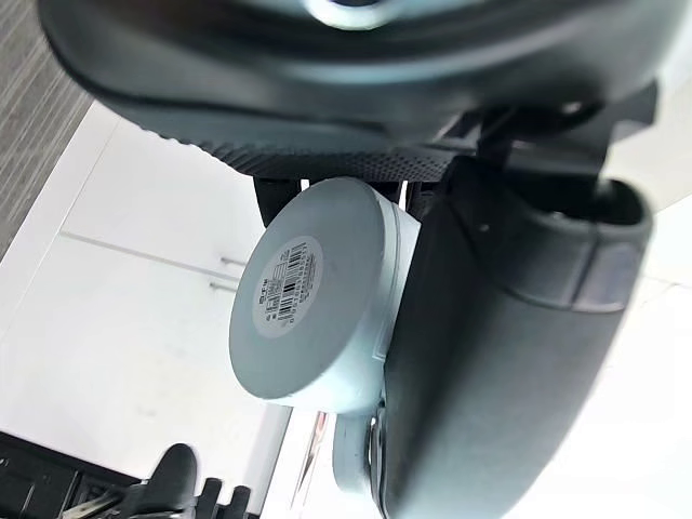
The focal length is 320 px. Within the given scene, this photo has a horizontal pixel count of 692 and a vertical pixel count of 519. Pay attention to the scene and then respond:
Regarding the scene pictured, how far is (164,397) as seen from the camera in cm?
64.6

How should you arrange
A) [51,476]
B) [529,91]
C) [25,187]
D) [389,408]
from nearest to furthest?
[529,91] < [389,408] < [51,476] < [25,187]

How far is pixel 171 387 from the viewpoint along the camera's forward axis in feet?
2.135

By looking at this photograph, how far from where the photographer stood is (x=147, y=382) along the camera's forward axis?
0.654 m

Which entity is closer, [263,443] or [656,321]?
[263,443]

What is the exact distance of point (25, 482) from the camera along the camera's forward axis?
0.601 metres

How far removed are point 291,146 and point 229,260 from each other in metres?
0.719

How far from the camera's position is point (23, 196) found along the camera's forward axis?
0.723 m

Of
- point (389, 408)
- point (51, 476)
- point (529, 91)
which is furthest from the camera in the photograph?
point (51, 476)

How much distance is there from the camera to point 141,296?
700mm

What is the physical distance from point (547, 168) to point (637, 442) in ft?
3.508

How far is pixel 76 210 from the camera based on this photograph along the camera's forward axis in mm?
752

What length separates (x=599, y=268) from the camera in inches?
1.61

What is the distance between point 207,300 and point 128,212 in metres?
0.294

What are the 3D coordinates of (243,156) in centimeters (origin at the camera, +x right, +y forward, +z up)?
(-3.3, 8.9, 3.3)

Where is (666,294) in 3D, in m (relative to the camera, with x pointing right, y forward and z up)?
(0.824, 0.865, -0.051)

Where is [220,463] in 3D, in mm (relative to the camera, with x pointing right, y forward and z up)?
(-269, 613, -357)

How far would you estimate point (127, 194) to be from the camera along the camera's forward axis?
2.506 ft

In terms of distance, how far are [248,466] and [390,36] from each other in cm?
72.4

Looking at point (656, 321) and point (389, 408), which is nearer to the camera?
point (389, 408)

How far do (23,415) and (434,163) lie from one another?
0.944 m

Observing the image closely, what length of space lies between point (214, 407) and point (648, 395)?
40.62 inches

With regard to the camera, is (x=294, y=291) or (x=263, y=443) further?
(x=263, y=443)
